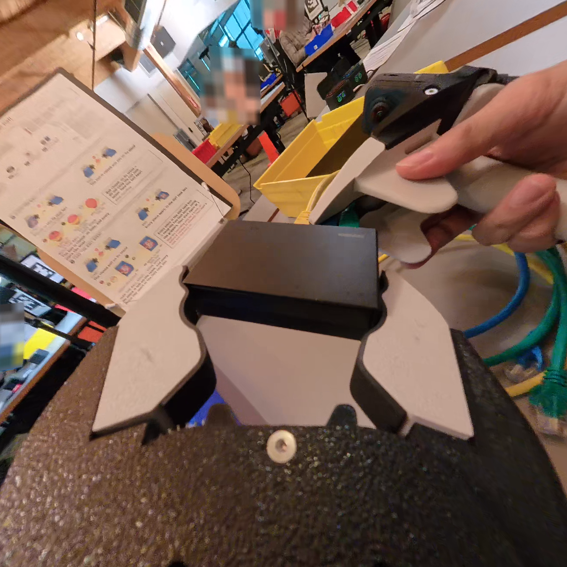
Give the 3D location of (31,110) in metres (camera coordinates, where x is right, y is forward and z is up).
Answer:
(-0.487, 0.459, 0.333)

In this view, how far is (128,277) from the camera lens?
1.475 ft

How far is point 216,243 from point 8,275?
0.823m

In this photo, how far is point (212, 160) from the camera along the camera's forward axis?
1707mm

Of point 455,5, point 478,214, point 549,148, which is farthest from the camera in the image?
point 455,5

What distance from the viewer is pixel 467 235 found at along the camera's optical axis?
253 mm

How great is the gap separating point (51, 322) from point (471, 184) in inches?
107.43

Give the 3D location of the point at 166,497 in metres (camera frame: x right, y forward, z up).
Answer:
(-0.021, 0.042, -0.038)

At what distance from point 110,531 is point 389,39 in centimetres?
140.0

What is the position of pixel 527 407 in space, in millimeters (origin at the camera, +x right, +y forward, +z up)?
(163, 159, -83)

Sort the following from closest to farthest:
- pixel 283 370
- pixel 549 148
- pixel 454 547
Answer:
pixel 454 547 → pixel 549 148 → pixel 283 370

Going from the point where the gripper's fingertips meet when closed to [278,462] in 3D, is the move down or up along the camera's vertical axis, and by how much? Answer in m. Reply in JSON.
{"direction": "down", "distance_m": 0.046}

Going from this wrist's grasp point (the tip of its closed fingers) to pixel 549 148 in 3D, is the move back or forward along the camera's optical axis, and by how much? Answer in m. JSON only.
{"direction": "back", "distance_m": 0.021}

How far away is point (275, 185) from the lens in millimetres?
437

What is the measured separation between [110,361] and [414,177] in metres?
0.151

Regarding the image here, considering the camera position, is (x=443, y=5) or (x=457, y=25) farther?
(x=443, y=5)

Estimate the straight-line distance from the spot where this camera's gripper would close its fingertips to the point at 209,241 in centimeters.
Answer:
37.5

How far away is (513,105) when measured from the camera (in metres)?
0.110

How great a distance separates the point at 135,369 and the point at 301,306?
59 millimetres

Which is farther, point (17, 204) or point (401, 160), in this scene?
point (17, 204)

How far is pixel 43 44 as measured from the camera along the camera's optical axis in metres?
3.631

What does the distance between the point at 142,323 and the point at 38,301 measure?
2.768m

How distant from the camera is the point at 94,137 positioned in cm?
46.5

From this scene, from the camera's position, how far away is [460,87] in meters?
0.128

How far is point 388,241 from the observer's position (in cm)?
15.4

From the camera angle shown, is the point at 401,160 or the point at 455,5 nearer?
the point at 401,160

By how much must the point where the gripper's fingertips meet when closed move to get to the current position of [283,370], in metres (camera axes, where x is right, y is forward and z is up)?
(0.000, 0.157, -0.120)
